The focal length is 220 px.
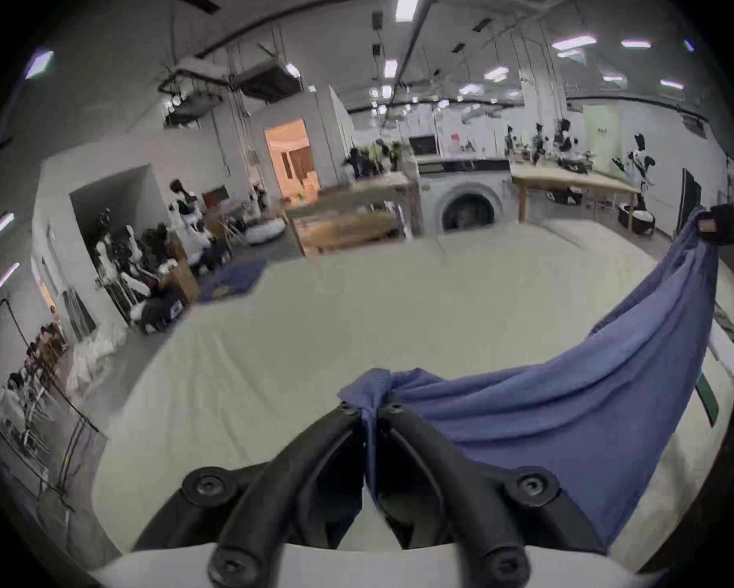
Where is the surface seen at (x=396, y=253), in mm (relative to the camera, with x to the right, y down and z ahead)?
(104, -144, 783)

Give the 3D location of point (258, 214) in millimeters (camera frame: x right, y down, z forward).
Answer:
(-1696, -1247, 3130)

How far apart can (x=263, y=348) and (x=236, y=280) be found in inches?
16.95

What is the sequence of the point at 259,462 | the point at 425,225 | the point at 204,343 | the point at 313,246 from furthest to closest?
1. the point at 313,246
2. the point at 425,225
3. the point at 204,343
4. the point at 259,462

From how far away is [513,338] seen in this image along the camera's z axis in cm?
37.3

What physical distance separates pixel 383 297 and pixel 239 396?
407mm

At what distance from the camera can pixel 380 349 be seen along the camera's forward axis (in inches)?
16.86

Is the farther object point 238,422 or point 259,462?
point 238,422

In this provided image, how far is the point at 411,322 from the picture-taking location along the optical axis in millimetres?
476

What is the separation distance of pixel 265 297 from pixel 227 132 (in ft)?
19.617

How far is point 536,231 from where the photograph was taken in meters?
0.734

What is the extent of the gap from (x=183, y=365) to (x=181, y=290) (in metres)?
2.394

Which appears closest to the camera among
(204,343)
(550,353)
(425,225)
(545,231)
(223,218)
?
(550,353)

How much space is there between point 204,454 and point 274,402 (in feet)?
0.580

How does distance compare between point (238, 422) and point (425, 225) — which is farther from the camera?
point (425, 225)

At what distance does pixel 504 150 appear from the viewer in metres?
4.942

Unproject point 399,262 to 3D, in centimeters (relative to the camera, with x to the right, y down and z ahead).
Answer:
(10.6, -10.3, 72.3)

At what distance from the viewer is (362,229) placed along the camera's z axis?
1559mm

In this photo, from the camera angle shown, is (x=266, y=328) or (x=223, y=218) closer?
(x=266, y=328)

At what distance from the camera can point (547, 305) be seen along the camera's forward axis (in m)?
0.415

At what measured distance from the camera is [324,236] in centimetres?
159.6

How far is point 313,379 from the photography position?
0.391 meters

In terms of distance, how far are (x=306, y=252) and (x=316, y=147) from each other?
192.27 inches
